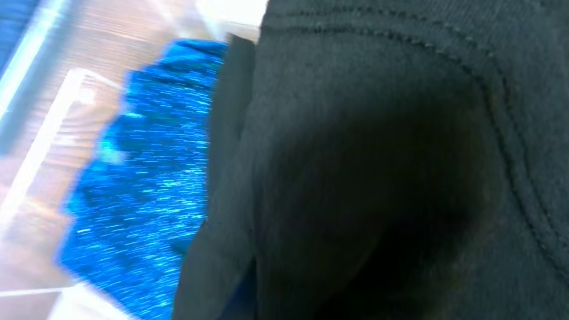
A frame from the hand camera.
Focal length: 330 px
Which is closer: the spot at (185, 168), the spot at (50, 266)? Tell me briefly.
It's the spot at (185, 168).

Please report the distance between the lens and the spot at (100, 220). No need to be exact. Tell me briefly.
I'd say 0.26 m.

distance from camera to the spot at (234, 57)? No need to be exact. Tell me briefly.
It's about 0.26 m away.

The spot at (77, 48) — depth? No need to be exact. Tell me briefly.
Roughly 0.40 m.

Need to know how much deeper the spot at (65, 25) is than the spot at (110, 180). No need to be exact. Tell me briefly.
Something like 0.14 m.

